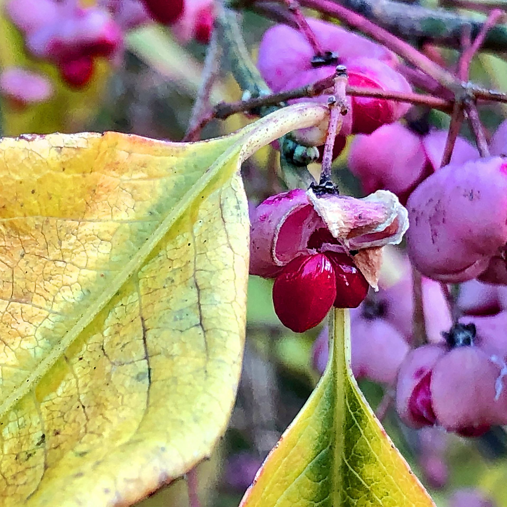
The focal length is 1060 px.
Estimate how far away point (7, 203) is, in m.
0.081
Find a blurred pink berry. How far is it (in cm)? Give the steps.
Pixel: (349, 52)
Edges: (262, 39), (409, 105)
Apparent size = sqrt((409 - 262)^2 + (105 - 39)^2) = 161 px
Actual size ≈ 1.6 cm
Depth = focal length * actual size / apparent size = 1060 * 1.6 / 161 = 10.5 cm
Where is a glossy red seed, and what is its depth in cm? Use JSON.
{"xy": [304, 292], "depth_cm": 8.2}
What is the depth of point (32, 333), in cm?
7.9
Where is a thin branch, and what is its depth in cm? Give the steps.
Pixel: (325, 88)
Edges: (215, 106), (449, 100)
Apparent size = sqrt((449 - 215)^2 + (106 - 100)^2) = 234 px
Actual size ≈ 2.0 cm
Depth = focal length * actual size / apparent size = 1060 * 2.0 / 234 = 9.1 cm
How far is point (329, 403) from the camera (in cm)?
8.8
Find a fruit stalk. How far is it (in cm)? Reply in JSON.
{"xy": [334, 122], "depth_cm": 8.4}
